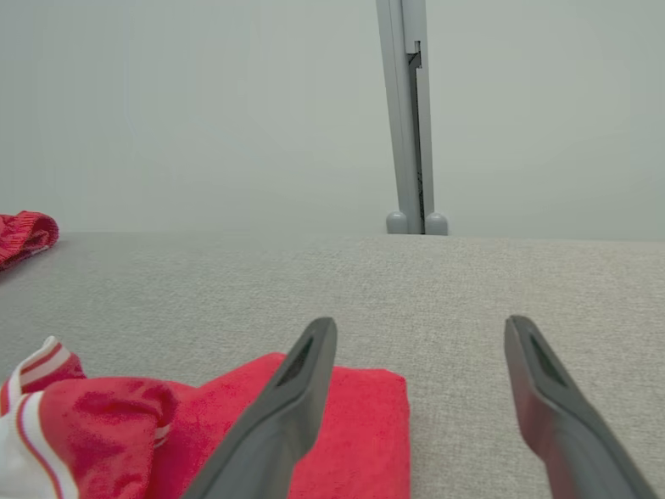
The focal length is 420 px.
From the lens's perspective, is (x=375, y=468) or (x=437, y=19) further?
(x=437, y=19)

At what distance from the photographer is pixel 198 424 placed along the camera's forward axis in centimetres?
18.9

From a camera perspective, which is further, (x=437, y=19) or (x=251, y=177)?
(x=251, y=177)

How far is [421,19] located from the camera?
0.600 metres

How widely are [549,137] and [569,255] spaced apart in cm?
34.4

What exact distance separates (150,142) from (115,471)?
0.807 m

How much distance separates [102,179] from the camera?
94.9cm

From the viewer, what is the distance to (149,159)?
2.902 feet

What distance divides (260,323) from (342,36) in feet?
1.670

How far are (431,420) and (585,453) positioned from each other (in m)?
0.150

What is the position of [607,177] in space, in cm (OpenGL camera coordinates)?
(42.4, 11.5, -59.3)

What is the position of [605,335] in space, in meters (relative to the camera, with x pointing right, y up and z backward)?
(0.169, -0.053, -0.231)

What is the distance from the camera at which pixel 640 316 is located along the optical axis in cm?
24.1

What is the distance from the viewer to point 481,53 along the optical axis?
58.9 cm

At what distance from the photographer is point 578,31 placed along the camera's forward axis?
529 mm

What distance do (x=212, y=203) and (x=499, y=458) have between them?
0.792 m

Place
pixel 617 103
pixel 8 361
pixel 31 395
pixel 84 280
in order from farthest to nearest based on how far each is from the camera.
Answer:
pixel 617 103
pixel 84 280
pixel 8 361
pixel 31 395

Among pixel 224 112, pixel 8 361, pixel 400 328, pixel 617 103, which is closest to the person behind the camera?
pixel 400 328

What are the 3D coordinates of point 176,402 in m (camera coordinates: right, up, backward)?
(-0.059, -0.059, -0.168)

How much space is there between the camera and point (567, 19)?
1.730 feet

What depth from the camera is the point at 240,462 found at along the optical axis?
6.8 cm

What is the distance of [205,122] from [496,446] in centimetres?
75.3

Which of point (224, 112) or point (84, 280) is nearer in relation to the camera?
point (84, 280)
